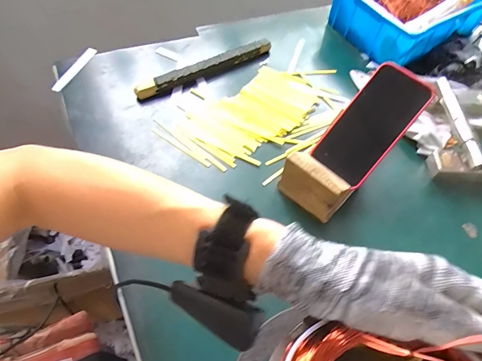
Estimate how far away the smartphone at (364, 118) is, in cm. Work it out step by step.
Edge pixels: (413, 73), (331, 171)
True size across the view ≈ 17.2 cm
Apparent size = √((413 − 331)² + (171 − 73)²) = 128 px
Focal length ≈ 330 px
Depth = focal length × true size / apparent size = 330 × 17.2 / 128 = 44.3 cm
